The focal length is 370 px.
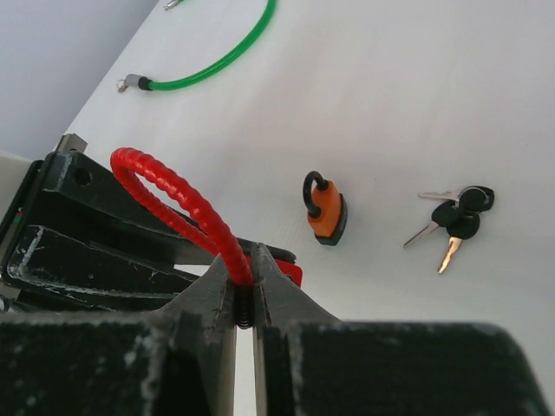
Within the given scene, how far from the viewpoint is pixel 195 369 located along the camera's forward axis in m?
0.047

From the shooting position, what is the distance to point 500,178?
12.19 inches

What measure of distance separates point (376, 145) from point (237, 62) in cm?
27.0

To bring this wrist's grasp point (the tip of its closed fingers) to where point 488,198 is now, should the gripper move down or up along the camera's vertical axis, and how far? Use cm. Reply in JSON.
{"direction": "up", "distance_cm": 2.5}

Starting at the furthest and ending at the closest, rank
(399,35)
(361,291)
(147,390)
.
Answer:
(399,35) > (361,291) > (147,390)

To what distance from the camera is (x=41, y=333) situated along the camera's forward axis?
0.107 ft

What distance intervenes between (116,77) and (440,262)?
0.635m

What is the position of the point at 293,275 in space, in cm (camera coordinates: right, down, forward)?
(0.7, 3.3, 18.7)

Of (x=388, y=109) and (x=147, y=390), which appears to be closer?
(x=147, y=390)

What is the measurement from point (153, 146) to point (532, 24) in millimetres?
451

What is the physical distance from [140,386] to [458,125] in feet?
1.212

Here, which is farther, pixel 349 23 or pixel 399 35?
pixel 349 23

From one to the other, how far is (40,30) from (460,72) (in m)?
0.703

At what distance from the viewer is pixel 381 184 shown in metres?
0.348

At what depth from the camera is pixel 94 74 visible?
755 millimetres

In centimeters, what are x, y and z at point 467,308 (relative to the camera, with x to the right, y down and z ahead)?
(13.3, 7.1, 27.4)

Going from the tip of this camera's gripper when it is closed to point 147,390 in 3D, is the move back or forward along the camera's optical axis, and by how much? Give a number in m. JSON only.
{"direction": "back", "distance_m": 0.114}

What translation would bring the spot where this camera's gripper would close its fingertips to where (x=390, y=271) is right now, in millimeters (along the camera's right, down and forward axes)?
(103, 33, 158)

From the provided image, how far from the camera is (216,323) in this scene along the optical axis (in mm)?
74

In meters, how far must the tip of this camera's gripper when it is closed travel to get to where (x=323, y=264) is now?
0.193

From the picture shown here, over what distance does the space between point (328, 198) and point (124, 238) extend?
18.1cm

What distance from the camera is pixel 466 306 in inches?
10.82

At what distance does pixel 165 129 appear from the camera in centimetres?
52.8

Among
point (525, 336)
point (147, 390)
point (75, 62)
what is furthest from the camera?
point (75, 62)

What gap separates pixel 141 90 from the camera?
24.00 inches

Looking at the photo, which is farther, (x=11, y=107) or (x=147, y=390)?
(x=11, y=107)

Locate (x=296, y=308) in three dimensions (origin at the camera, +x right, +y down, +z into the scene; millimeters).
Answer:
(4, 23, 84)
